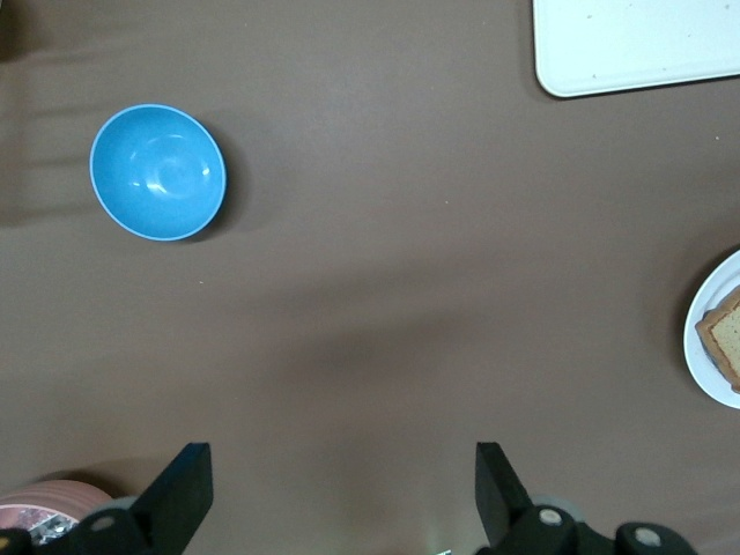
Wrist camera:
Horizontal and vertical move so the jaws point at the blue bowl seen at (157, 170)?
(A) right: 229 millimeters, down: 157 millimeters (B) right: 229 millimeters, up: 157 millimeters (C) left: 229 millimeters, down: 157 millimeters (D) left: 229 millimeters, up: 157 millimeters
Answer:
D
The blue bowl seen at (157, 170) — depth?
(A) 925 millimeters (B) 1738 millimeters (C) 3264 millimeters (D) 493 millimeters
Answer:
D
